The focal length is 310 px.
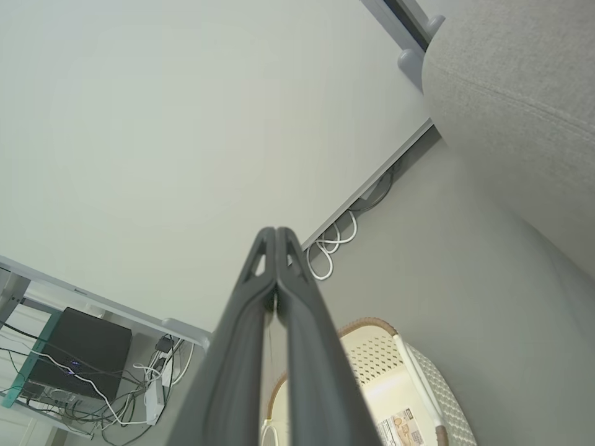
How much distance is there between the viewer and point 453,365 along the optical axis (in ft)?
1.616

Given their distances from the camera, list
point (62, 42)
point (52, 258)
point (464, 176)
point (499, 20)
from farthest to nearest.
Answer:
point (52, 258) → point (464, 176) → point (62, 42) → point (499, 20)

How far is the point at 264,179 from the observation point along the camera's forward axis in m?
0.710

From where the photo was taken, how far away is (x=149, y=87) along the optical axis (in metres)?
0.557

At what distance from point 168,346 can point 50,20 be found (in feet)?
4.119

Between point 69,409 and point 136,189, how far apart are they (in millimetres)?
1730

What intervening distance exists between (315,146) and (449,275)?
379mm

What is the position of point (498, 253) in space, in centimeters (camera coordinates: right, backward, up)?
(34.0, -52.8, -5.2)

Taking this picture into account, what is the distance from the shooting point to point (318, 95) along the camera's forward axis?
627 millimetres

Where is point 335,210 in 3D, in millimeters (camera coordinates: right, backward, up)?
(97, -797, 33)

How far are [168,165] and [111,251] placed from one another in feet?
0.957

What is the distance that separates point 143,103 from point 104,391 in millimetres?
1758

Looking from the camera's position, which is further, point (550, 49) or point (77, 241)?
point (77, 241)

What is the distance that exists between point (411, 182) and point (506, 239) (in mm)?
279

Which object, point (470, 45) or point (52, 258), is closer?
point (470, 45)

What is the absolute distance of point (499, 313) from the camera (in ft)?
1.578

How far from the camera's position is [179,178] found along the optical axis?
66.8 cm

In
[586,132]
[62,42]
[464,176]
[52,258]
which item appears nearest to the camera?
[586,132]

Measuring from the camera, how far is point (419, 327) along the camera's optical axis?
56.5 cm

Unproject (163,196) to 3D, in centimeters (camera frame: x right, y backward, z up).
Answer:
(-31.0, -68.5, 6.3)

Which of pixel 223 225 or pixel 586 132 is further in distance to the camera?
pixel 223 225

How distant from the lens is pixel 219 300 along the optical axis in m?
0.902

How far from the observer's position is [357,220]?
33.43 inches
